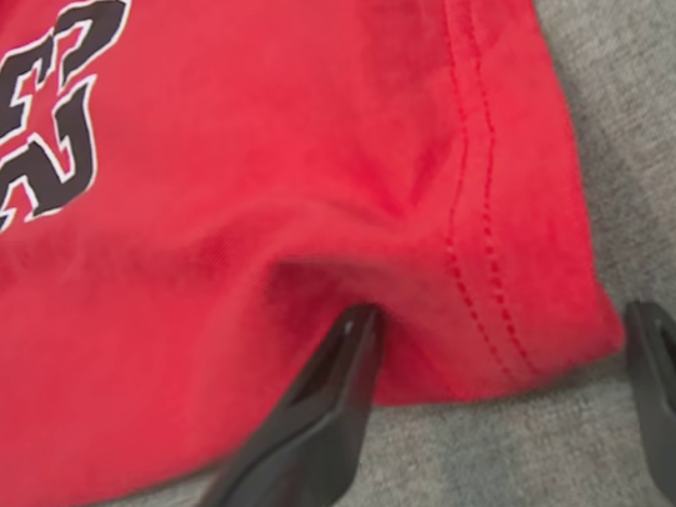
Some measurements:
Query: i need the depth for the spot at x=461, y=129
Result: Maybe 114 millimetres.
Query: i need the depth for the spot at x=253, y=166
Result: Maybe 149 millimetres.
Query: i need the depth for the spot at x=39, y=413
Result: Maybe 193 millimetres.
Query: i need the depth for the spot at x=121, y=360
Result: Maybe 172 millimetres.
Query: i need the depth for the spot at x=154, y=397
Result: Maybe 160 millimetres.
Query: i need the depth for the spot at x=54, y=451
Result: Maybe 182 millimetres.
